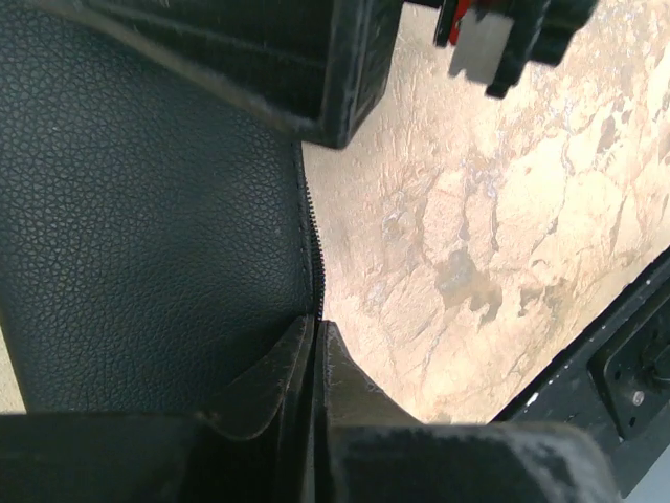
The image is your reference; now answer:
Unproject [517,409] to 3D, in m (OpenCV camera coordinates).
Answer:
(0.102, 0.088, 0.247)

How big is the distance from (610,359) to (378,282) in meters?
0.165

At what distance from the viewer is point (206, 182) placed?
130 millimetres

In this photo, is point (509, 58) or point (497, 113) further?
point (497, 113)

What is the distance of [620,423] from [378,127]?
0.243 meters

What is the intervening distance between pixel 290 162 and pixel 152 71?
0.149ft

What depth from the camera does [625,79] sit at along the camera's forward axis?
0.251 meters

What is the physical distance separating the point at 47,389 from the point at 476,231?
0.600ft

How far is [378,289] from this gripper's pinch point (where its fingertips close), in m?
0.057

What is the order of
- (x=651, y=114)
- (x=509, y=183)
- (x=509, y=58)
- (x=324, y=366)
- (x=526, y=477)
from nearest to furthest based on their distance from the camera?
(x=526, y=477) < (x=509, y=58) < (x=324, y=366) < (x=509, y=183) < (x=651, y=114)

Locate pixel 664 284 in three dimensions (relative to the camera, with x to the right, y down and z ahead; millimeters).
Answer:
(215, 22, 288)

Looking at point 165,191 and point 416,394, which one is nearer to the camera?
point 165,191

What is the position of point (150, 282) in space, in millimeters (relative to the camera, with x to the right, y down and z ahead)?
(-53, 9, 129)

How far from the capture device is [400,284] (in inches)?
7.99

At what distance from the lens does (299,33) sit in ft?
0.199

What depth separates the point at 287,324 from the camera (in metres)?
0.146

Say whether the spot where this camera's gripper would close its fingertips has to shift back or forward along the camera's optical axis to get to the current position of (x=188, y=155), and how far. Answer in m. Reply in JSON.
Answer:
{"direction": "back", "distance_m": 0.021}

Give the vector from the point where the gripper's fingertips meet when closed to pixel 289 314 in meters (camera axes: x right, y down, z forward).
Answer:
(-0.008, -0.005, -0.003)

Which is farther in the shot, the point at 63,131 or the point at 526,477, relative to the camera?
the point at 63,131

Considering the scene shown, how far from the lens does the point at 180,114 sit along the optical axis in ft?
0.411

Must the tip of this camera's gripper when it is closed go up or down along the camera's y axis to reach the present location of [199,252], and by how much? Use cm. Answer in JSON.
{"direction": "up", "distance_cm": 2.5}

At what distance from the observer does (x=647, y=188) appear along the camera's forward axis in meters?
0.275

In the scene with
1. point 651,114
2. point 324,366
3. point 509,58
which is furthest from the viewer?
point 651,114

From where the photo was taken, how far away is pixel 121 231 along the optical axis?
0.407 ft

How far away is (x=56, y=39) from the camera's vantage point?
0.112 metres

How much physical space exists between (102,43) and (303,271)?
0.084 meters

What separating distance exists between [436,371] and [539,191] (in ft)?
0.354
